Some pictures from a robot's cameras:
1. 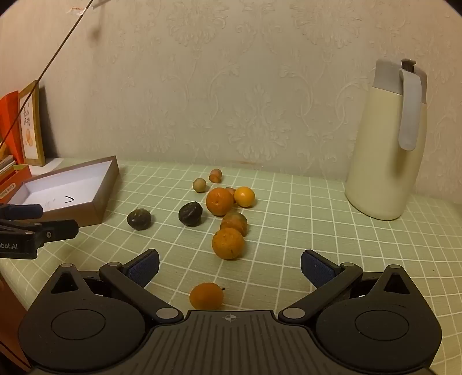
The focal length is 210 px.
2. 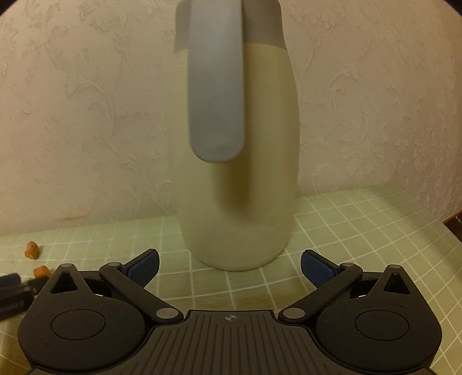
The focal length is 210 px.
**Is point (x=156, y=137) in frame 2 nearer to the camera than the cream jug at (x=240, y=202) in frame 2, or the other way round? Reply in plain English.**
Between the cream jug at (x=240, y=202) in frame 2 and point (x=156, y=137) in frame 2, the one closer to the camera is the cream jug at (x=240, y=202) in frame 2.

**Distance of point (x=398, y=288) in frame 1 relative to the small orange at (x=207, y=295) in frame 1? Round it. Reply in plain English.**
Between the small orange at (x=207, y=295) in frame 1 and point (x=398, y=288) in frame 1, the distance is 7 inches.

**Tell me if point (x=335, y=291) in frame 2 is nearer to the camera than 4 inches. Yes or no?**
yes

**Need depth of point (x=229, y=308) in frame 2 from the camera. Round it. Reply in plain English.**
From where the picture was taken, point (x=229, y=308) in frame 2 is about 7 inches away.

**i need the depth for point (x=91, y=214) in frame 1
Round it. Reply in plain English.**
Point (x=91, y=214) in frame 1 appears at a camera distance of 12 inches.

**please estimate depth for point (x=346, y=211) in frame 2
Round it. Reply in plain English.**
As far as I can tell, point (x=346, y=211) in frame 2 is 12 inches from the camera.

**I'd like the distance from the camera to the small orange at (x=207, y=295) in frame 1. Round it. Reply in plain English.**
In camera coordinates, the small orange at (x=207, y=295) in frame 1 has a depth of 8 inches.

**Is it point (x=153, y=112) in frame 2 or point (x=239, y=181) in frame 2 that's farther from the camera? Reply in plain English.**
Comparing how far point (x=153, y=112) in frame 2 and point (x=239, y=181) in frame 2 are from the camera, the farther is point (x=153, y=112) in frame 2.

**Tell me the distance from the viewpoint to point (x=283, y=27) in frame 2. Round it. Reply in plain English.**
The depth of point (x=283, y=27) in frame 2 is 9 inches.

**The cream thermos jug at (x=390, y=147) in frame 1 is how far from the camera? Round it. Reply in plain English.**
Seen from the camera, the cream thermos jug at (x=390, y=147) in frame 1 lies at a depth of 10 inches.

